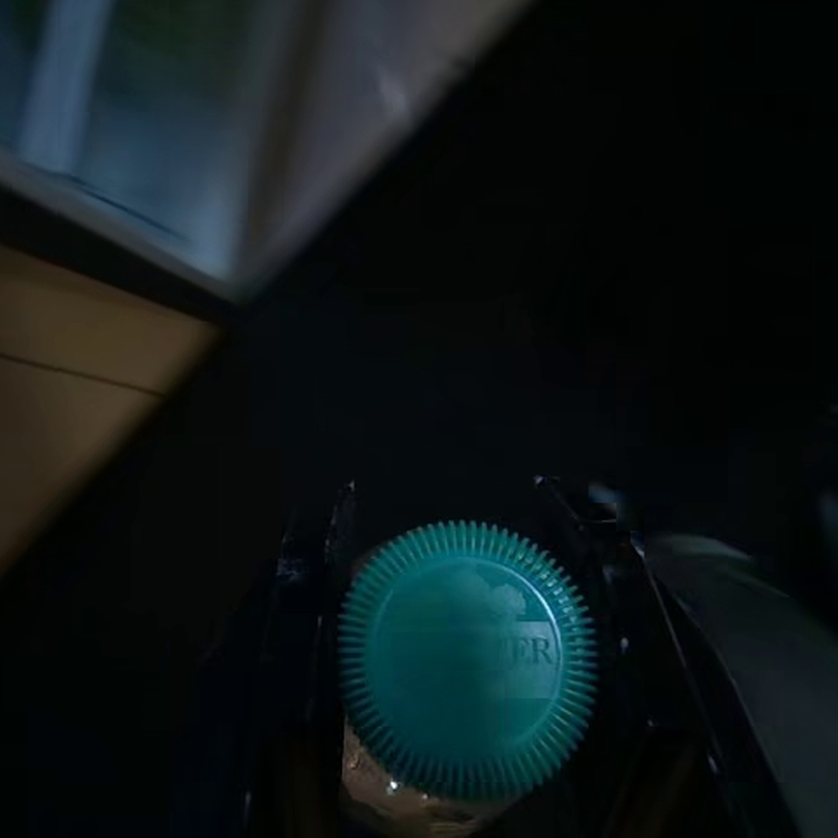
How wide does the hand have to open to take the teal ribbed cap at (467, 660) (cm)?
Probably around 2.7cm.
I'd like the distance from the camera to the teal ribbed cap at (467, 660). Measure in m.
0.074m or so.
